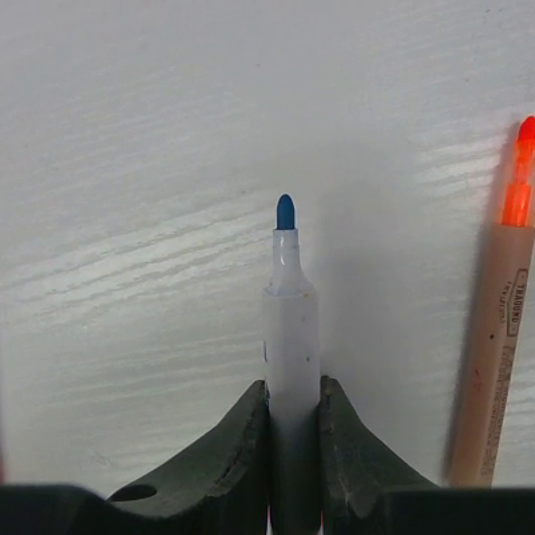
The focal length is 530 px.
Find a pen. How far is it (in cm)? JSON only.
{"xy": [478, 420], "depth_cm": 14.3}
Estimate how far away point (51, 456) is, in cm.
16.1
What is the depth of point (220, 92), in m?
0.135
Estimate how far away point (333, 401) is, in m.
0.122
